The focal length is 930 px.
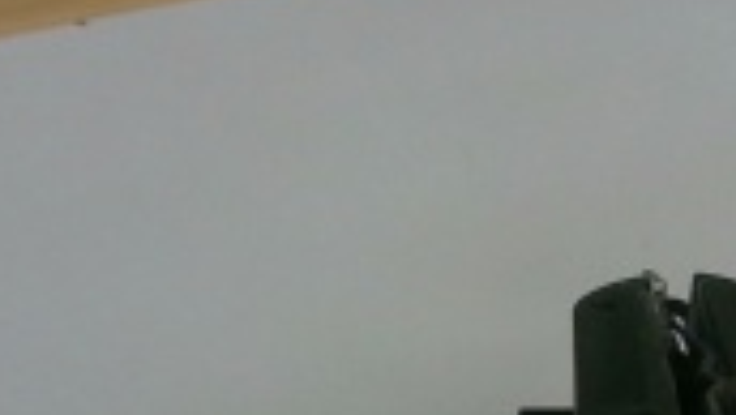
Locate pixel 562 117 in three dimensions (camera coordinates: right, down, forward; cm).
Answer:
(6.3, -2.9, 30.0)

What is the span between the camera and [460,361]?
230 millimetres

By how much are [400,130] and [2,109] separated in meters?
0.106

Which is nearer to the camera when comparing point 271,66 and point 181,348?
point 181,348

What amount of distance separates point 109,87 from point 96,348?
91 millimetres

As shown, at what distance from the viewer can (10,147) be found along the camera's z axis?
272 mm

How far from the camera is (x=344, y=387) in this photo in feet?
0.734

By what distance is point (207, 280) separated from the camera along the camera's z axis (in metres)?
0.244

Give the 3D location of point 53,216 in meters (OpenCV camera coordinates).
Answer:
(-0.076, 0.003, 0.256)

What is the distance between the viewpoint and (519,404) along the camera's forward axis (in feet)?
0.729

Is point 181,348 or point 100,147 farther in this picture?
point 100,147

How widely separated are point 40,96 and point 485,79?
0.128m

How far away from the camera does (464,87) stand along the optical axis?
30.5cm

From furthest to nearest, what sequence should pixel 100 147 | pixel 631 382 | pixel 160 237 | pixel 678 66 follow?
pixel 678 66, pixel 100 147, pixel 160 237, pixel 631 382

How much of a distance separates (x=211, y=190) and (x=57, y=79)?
0.197 ft

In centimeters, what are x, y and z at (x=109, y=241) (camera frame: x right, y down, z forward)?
(-6.2, 1.0, 25.2)

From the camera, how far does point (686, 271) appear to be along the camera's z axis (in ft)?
0.843

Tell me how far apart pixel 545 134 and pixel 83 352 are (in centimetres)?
14.7

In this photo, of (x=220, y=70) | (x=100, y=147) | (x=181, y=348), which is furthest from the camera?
(x=220, y=70)

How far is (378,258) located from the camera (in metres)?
0.252

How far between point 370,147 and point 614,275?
0.081 meters

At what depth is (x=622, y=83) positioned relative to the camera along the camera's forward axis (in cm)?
31.5

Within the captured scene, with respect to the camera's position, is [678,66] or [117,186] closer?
[117,186]
